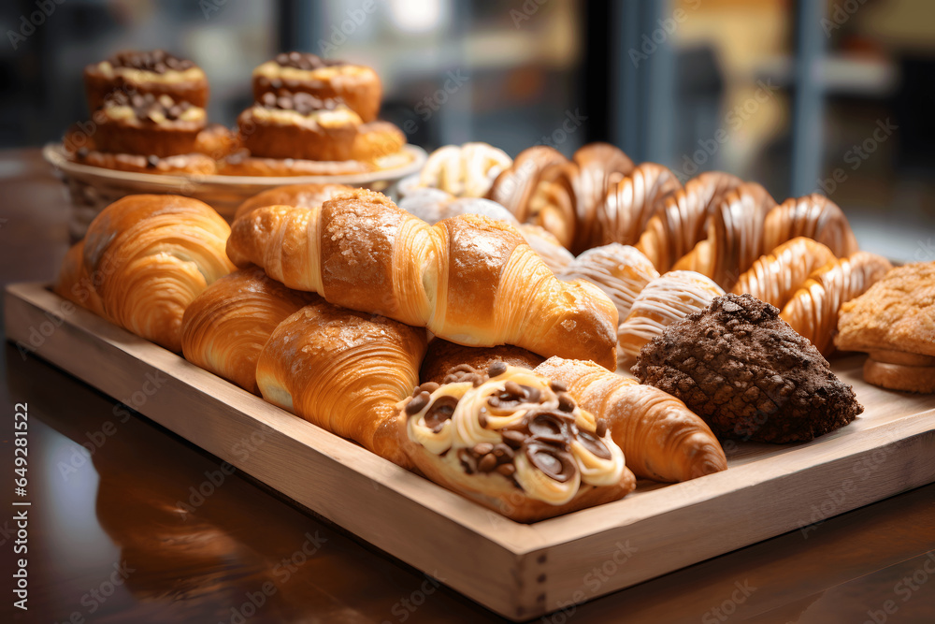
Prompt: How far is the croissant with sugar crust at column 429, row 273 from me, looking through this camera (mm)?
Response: 583 mm

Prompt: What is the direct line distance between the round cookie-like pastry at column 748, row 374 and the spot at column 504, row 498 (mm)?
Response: 132 mm

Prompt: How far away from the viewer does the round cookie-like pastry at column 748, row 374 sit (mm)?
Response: 563 mm

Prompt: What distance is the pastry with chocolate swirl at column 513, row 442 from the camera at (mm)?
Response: 490 mm

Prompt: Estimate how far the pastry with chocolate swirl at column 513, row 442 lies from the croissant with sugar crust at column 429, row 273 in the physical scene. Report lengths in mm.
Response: 116 mm

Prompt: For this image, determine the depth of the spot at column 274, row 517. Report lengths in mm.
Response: 541 mm

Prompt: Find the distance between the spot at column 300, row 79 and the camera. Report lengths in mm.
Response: 833 mm

